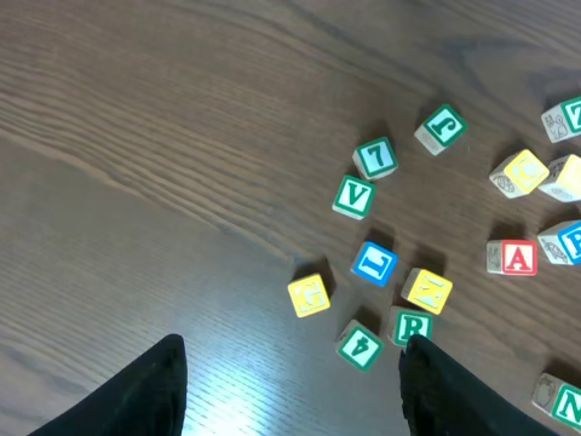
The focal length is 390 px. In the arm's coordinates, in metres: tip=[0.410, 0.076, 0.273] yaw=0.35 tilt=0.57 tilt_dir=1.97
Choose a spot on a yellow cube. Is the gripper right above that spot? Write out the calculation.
Yellow cube: at (570, 183)
Going straight down, the gripper lands at: (297, 290)
Error right in the picture ≈ 0.236 m
Error up in the picture ≈ 0.094 m
Picture right, in the arm's axes = (cos(yaw), sin(yaw)) = (cos(0.35), sin(0.35)) = (0.939, 0.343)
Picture up, in the arm's axes = (-sin(yaw), cos(yaw)) = (-0.343, 0.939)
Move = error right · picture right + error up · picture up = 0.236 · (0.939, 0.343) + 0.094 · (-0.343, 0.939) = (0.189, 0.169) m
New position = tip + move = (0.410, 0.076) + (0.189, 0.169) = (0.599, 0.245) m
Distance to move = √(0.189² + 0.169²) = 0.254 m
Lined up (within 0.02 m)? 0.254 ≥ 0.02, so no
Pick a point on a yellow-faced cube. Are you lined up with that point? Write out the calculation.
Yellow-faced cube: at (309, 297)
Going straight down, the gripper lands at: (297, 290)
Error right in the picture ≈ 0.011 m
Error up in the picture ≈ -0.006 m
Picture right, in the arm's axes = (cos(yaw), sin(yaw)) = (cos(0.35), sin(0.35)) = (0.939, 0.343)
Picture up, in the arm's axes = (-sin(yaw), cos(yaw)) = (-0.343, 0.939)
Move = error right · picture right + error up · picture up = 0.011 · (0.939, 0.343) + (-0.006) · (-0.343, 0.939) = (0.012, -0.002) m
New position = tip + move = (0.410, 0.076) + (0.012, -0.002) = (0.422, 0.074) m
Distance to move = √(0.012² + (-0.002)²) = 0.012 m
Lined up (within 0.02 m)? 0.012 < 0.02, so yes
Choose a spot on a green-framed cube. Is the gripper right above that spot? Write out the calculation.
Green-framed cube: at (374, 158)
Going straight down, the gripper lands at: (297, 290)
Error right in the picture ≈ 0.068 m
Error up in the picture ≈ 0.117 m
Picture right, in the arm's axes = (cos(yaw), sin(yaw)) = (cos(0.35), sin(0.35)) = (0.939, 0.343)
Picture up, in the arm's axes = (-sin(yaw), cos(yaw)) = (-0.343, 0.939)
Move = error right · picture right + error up · picture up = 0.068 · (0.939, 0.343) + 0.117 · (-0.343, 0.939) = (0.024, 0.133) m
New position = tip + move = (0.410, 0.076) + (0.024, 0.133) = (0.434, 0.209) m
Distance to move = √(0.024² + 0.133²) = 0.135 m
Lined up (within 0.02 m)? 0.135 ≥ 0.02, so no
